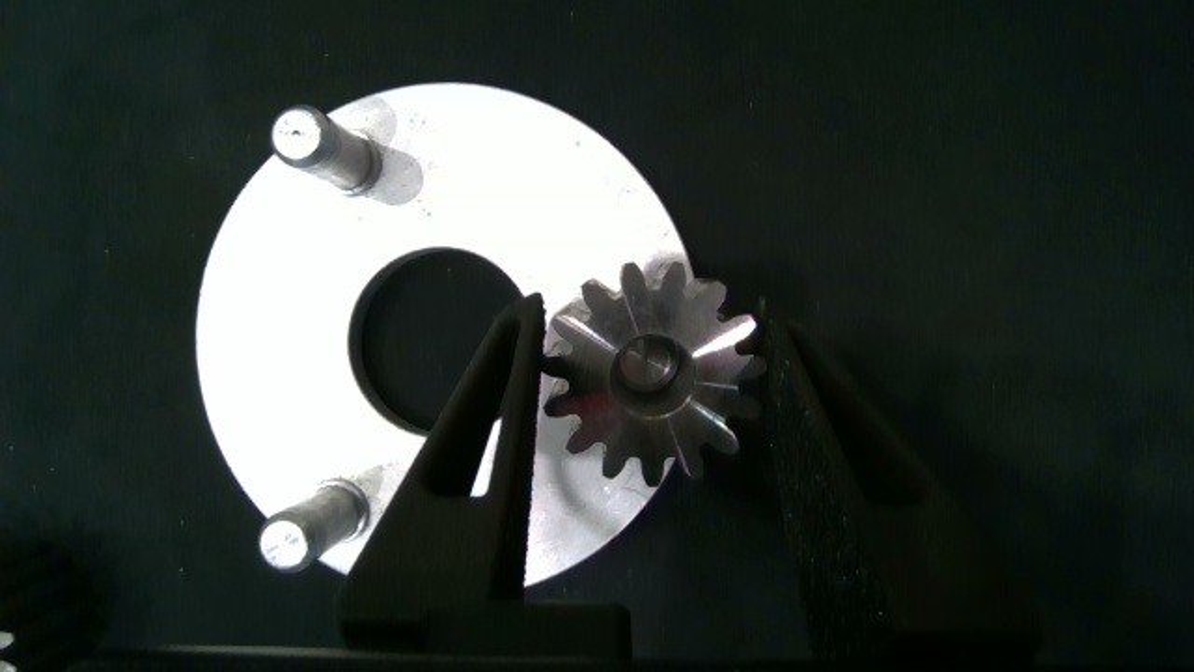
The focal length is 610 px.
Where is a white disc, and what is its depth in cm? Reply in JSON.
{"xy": [508, 185], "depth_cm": 15.9}
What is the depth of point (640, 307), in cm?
12.1
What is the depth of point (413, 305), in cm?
16.7
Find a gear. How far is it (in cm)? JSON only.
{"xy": [653, 366], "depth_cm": 12.4}
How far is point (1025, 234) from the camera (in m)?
0.159
